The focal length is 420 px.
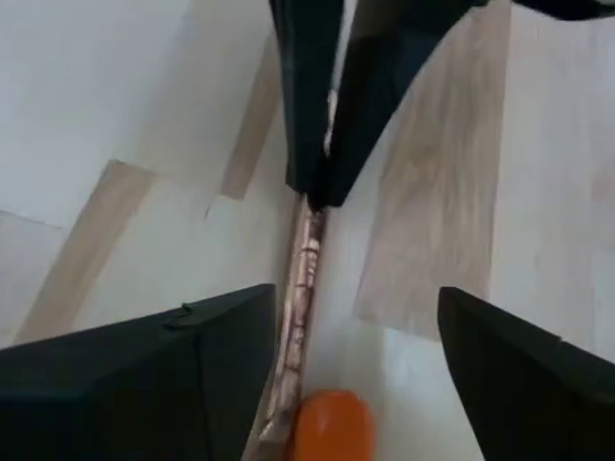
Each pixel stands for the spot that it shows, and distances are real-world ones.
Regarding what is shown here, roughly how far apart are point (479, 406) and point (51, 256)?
0.386ft

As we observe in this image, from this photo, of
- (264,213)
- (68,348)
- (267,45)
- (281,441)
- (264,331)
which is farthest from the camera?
(267,45)

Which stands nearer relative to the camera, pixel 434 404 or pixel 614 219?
pixel 434 404

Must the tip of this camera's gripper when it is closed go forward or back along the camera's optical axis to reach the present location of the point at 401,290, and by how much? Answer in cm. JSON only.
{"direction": "forward", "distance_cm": 2.9}

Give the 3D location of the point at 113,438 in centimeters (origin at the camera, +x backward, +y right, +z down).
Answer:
(-3.9, -1.8, 2.0)

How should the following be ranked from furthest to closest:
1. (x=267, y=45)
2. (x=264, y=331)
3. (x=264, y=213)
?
(x=267, y=45) → (x=264, y=213) → (x=264, y=331)

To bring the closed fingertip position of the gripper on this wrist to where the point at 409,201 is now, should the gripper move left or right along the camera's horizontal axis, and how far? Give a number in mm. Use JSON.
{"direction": "right", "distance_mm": 23}

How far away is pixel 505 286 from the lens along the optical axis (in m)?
0.15

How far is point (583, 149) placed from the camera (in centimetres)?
17.7

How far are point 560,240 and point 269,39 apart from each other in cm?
13.8

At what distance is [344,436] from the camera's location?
0.11 meters

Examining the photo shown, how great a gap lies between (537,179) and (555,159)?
0.02 m

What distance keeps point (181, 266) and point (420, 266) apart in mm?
79

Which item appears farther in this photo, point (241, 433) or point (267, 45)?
point (267, 45)

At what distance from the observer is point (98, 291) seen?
0.12 m

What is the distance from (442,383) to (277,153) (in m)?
0.09

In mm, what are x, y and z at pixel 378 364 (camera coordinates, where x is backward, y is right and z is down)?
(-128, 22, 41)

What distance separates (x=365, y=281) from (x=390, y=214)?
0.087ft

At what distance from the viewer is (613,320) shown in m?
0.15

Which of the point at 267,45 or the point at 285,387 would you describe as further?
the point at 267,45

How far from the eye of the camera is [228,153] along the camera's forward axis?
14.2 cm

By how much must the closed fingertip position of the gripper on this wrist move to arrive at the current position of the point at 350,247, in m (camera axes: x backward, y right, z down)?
(-0.031, 0.001, -0.013)

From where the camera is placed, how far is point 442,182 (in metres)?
0.16

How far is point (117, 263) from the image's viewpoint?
123mm

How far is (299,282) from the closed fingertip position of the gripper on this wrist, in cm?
2.6

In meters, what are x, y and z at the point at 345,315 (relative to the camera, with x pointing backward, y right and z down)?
(-0.131, 0.012, 0.027)

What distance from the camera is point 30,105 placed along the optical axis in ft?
0.44
